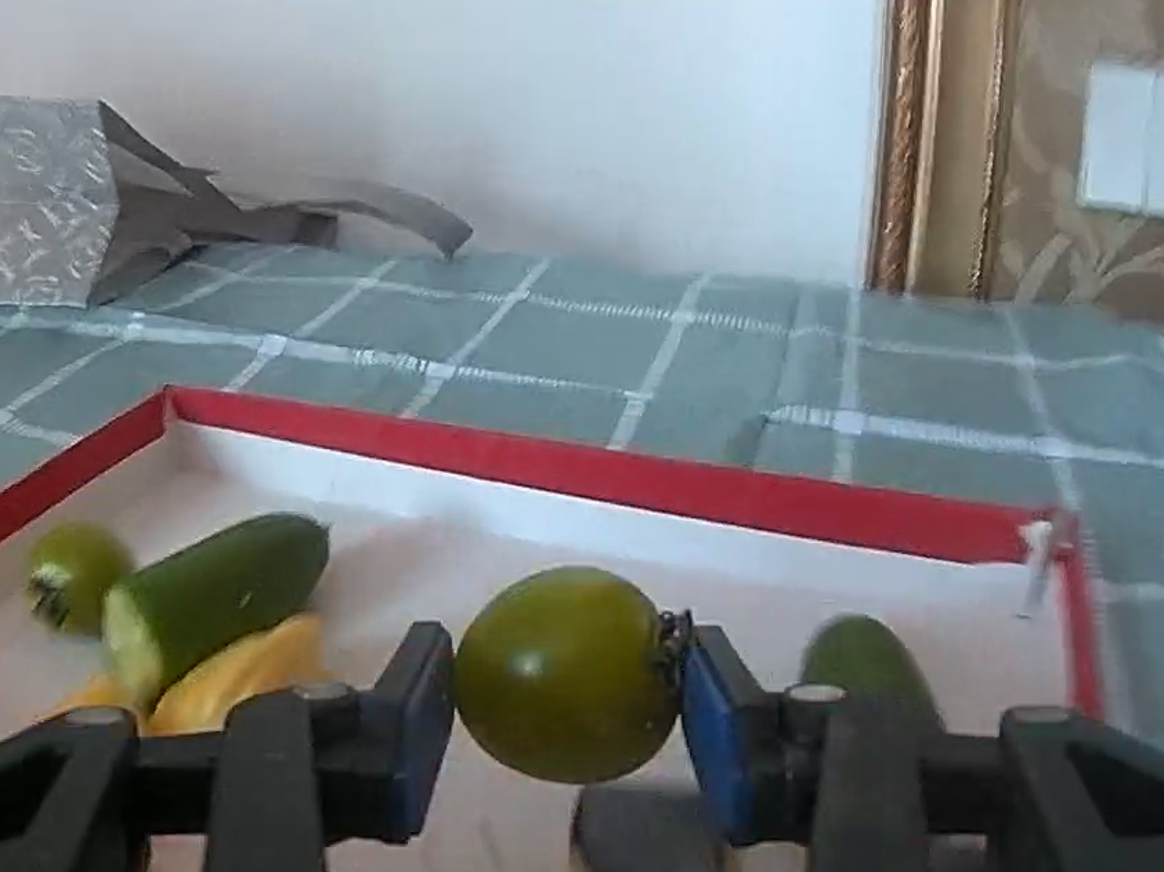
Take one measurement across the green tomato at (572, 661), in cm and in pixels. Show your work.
Actual size ≈ 3.0 cm
Edge pixels: (553, 783), (587, 567)
Apparent size = √((587 - 553)² + (783 - 567)²) = 219 px
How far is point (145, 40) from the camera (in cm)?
80.5
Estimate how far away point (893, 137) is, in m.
0.594
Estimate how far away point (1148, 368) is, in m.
0.467
